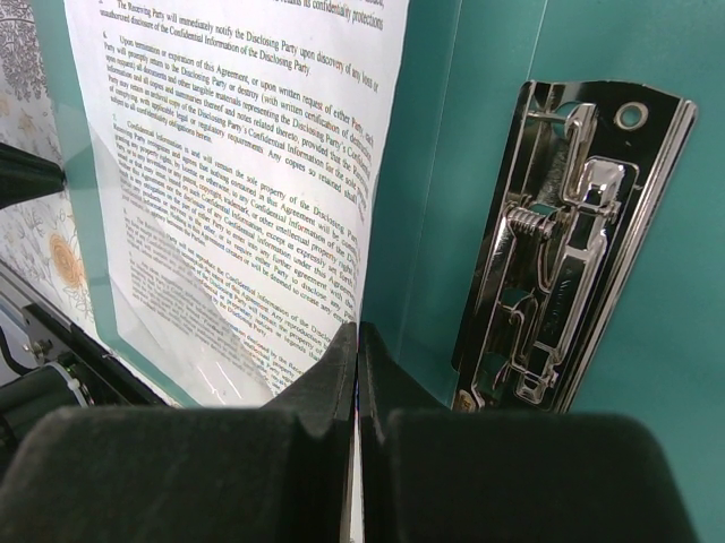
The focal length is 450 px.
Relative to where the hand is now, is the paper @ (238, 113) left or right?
left
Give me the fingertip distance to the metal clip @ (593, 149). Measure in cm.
8.7 centimeters
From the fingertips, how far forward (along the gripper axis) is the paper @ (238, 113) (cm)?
6.4 centimeters
